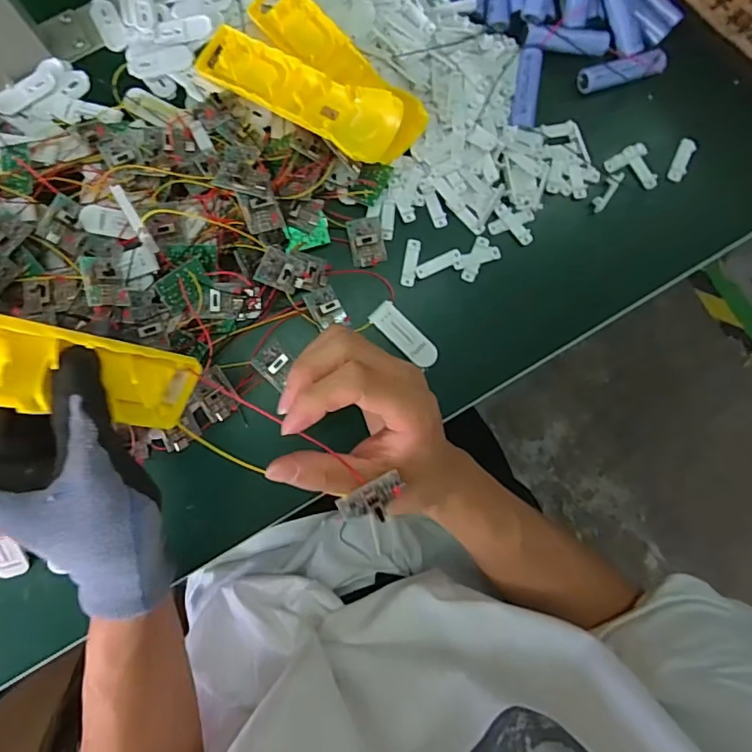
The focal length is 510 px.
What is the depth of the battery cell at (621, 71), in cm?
41.4
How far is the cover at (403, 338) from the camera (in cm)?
39.0
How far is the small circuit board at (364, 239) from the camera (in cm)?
39.9
